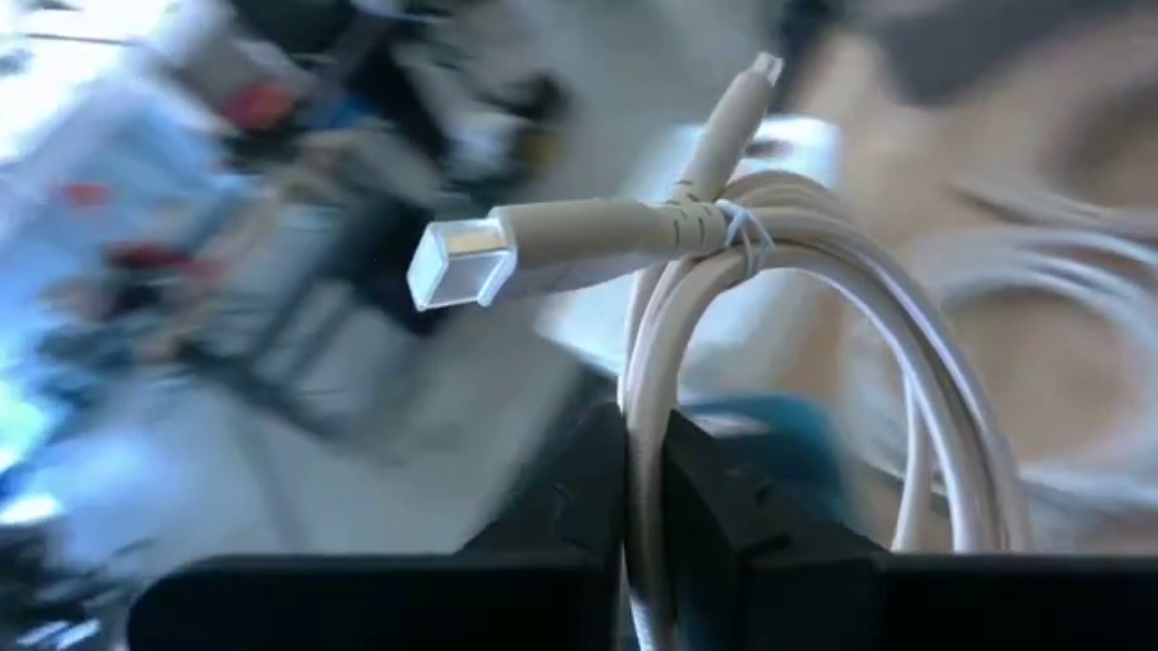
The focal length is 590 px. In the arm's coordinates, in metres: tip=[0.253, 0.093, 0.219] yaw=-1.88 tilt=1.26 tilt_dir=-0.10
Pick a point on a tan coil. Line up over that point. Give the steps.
Tan coil: at (645, 460)
Where the gripper would land: below the picture
Error right in the picture ≈ 0.006 m
Error up in the picture ≈ -0.015 m, after correcting for the viewing angle (in raw pixels, the point is above the landing spot)
Picture right, in the arm's axes = (cos(yaw), sin(yaw)) = (cos(-1.88), sin(-1.88)) = (-0.304, -0.953)
Picture up, in the arm's axes = (-sin(yaw), cos(yaw)) = (0.953, -0.304)
Move = error right * picture right + error up * picture up = 0.006 * (-0.304, -0.953) + (-0.015) * (0.953, -0.304) = (-0.016, -0.001) m
New position = tip + move = (0.253, 0.093) + (-0.016, -0.001) = (0.237, 0.092) m
Distance to move = sqrt((-0.016)^2 + (-0.001)^2) = 0.016 m
Lined up before the move (within 0.02 m)? 0.016 < 0.02, so yes
